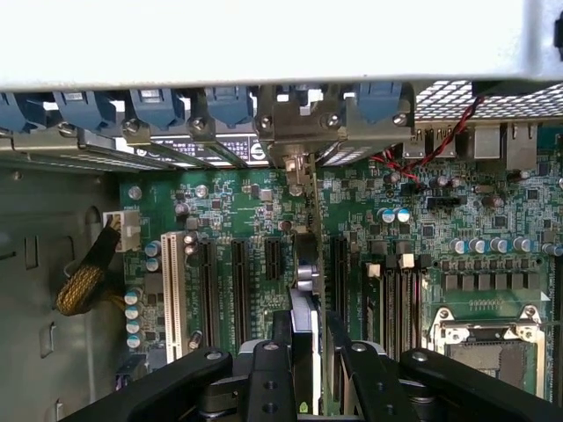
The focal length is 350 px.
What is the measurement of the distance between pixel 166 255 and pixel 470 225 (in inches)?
7.44

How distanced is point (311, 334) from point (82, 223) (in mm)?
142

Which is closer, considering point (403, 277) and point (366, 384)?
point (366, 384)

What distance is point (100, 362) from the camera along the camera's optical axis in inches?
7.93

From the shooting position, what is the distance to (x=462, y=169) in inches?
8.45

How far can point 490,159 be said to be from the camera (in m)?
0.189

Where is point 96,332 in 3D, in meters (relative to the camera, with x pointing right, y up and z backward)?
(-0.107, -0.068, -0.199)

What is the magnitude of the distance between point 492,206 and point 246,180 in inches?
5.97

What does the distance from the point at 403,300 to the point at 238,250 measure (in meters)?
0.108

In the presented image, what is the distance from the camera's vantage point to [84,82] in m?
0.063

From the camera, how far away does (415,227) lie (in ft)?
0.714

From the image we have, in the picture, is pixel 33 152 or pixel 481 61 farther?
pixel 33 152

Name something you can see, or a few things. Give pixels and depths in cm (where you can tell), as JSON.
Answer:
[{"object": "motherboard", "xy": [228, 201], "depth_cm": 21.7}, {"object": "gpu", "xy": [305, 265]}, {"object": "blue slot latches", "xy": [158, 105], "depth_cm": 9.2}, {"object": "CPU socket", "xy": [479, 338], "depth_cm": 22.0}]

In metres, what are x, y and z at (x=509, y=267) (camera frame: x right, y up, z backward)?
(0.145, -0.033, -0.218)

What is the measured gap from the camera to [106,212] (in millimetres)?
195

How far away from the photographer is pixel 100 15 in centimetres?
6.2

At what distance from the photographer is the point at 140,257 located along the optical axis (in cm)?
21.8

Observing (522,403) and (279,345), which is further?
(279,345)
